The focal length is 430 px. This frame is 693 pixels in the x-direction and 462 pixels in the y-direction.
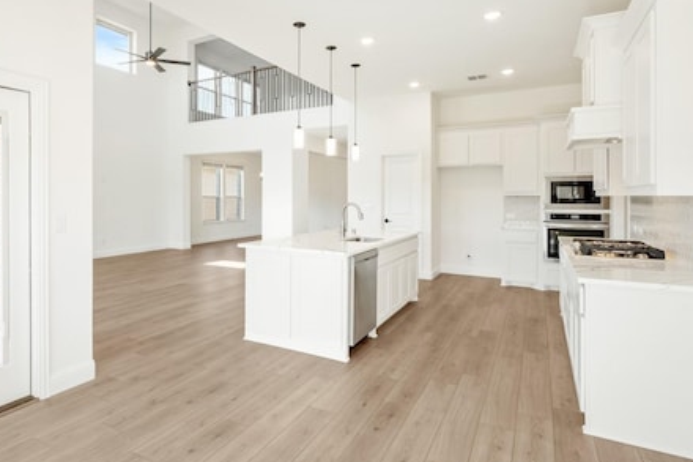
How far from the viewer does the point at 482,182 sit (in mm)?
7471

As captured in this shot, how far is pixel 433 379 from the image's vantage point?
3.51 meters

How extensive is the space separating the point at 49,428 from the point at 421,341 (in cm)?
310

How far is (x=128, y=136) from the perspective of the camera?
29.4ft

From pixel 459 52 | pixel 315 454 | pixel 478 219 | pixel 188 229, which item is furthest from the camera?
pixel 188 229

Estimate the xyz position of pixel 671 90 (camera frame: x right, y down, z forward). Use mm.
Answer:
(1722, -769, 2491)

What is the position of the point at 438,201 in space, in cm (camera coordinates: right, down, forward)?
(151, -54, 753)

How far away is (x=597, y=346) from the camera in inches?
109

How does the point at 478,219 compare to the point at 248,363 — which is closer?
the point at 248,363

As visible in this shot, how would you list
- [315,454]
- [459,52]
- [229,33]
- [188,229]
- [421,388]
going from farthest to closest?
[188,229], [459,52], [229,33], [421,388], [315,454]

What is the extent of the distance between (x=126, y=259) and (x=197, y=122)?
3664mm

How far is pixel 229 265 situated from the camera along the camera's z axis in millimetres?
7969

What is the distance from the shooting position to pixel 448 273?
7801mm

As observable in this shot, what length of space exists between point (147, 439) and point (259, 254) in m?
1.88

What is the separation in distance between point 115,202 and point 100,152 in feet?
3.75

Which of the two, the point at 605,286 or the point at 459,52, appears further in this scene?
the point at 459,52

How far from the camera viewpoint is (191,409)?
2785 mm

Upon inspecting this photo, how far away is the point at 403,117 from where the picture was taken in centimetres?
712

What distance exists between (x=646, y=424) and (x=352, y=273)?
6.76ft

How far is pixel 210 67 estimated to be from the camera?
11.2m

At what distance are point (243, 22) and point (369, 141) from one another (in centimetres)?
377

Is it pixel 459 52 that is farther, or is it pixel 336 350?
pixel 459 52

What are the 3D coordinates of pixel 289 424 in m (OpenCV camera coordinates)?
(-0.37, 1.17, 2.70)
